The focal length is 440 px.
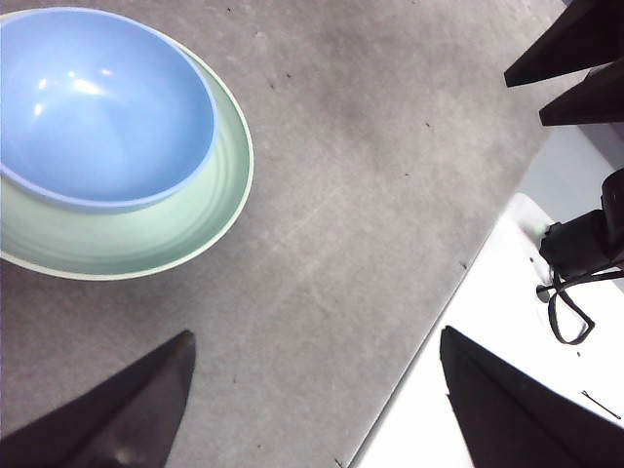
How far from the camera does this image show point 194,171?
0.28 metres

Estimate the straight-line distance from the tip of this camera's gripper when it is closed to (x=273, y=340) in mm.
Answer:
206

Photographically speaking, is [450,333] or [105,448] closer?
[105,448]

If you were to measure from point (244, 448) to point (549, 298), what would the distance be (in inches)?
14.04

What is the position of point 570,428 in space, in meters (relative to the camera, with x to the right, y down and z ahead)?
(0.042, 0.032, 0.074)

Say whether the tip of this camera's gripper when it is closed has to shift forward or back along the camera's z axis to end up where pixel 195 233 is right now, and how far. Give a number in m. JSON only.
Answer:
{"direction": "forward", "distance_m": 0.169}

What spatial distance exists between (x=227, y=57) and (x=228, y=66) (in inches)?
0.40

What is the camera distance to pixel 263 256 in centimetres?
34.1

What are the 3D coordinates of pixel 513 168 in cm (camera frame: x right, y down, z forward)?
(23.5, -8.1, 53.9)

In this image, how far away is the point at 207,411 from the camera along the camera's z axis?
0.28 meters

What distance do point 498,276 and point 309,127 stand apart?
244 mm

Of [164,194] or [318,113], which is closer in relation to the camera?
[164,194]

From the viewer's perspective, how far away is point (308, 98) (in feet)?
1.38

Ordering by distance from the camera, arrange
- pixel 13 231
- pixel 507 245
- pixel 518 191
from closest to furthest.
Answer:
pixel 13 231 → pixel 507 245 → pixel 518 191

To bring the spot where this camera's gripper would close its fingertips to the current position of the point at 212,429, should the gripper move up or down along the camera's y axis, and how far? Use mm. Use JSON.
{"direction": "down", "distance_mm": 93}

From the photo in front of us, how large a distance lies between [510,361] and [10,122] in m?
0.44

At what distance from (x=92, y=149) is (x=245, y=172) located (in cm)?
10.1

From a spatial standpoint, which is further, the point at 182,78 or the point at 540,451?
the point at 182,78

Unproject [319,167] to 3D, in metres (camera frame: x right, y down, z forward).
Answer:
(0.000, -0.061, 0.398)

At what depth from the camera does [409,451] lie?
1.106 ft

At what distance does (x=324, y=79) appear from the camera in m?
0.44

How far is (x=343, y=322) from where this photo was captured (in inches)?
13.88

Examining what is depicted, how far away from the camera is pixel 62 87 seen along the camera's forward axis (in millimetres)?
288

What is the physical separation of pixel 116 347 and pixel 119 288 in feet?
0.12

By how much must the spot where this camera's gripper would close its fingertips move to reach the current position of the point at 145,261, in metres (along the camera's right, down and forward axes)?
(-0.106, -0.013, 0.146)

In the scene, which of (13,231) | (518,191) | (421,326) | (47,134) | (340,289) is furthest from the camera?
(518,191)

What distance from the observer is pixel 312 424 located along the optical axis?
31.1 centimetres
